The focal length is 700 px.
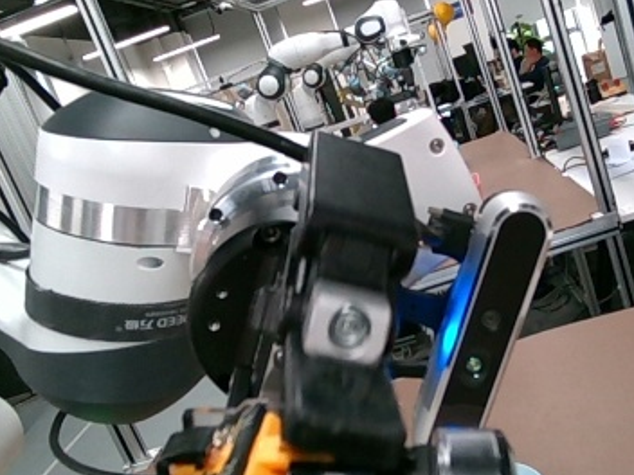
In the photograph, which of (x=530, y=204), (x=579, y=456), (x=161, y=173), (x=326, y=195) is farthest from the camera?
(x=579, y=456)

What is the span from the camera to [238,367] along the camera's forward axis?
0.913ft

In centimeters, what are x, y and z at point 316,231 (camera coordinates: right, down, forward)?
(0.0, -0.1, 15.7)

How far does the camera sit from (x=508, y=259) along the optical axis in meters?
0.240

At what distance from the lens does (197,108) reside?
0.913ft

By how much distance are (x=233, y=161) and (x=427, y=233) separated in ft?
0.382

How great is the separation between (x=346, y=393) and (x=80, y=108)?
0.826ft

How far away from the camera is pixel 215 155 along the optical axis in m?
0.324

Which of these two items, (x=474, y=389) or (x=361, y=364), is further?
(x=474, y=389)

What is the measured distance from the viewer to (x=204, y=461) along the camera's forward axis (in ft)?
0.432

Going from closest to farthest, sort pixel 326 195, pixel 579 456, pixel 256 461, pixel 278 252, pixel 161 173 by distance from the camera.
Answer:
pixel 256 461 → pixel 326 195 → pixel 278 252 → pixel 161 173 → pixel 579 456

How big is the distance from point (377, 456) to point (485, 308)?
0.409 feet

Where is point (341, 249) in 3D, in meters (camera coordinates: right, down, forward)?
(0.006, 0.003, 0.156)

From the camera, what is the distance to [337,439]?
12.9cm

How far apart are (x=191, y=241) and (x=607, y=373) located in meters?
0.932

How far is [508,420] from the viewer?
3.460ft

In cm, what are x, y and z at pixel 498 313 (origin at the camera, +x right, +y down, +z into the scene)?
(6.5, 2.7, 24.4)

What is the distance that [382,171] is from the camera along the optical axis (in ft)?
0.622

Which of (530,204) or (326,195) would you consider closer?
(326,195)

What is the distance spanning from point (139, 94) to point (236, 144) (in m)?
0.054

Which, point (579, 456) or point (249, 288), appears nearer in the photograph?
point (249, 288)

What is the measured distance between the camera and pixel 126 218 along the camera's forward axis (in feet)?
1.071

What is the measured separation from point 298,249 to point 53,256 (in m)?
0.214
